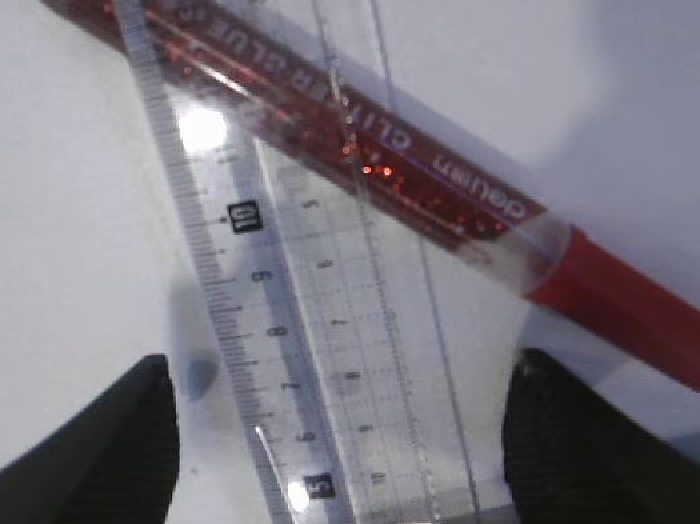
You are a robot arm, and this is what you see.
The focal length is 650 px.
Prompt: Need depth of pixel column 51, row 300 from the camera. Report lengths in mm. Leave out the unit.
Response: 126

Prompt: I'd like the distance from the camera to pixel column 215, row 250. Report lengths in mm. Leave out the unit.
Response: 104

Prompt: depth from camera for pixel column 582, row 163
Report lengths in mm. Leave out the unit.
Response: 107

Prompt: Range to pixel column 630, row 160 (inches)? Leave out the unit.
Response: 4.2

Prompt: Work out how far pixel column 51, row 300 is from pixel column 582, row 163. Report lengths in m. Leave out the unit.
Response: 0.100

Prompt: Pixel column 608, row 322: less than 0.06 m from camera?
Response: No

